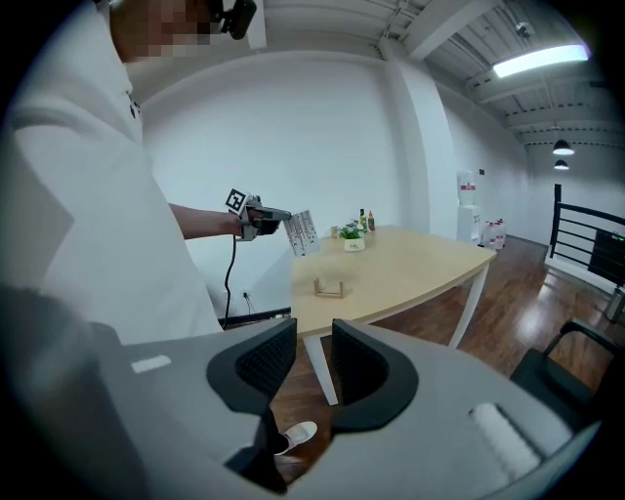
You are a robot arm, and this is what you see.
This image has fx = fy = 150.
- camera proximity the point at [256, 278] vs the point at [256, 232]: point at [256, 232]
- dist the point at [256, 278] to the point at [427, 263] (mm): 1289
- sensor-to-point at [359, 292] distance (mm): 478
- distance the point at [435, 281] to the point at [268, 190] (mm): 1230
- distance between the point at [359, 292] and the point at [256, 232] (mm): 385
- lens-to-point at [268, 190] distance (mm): 1145
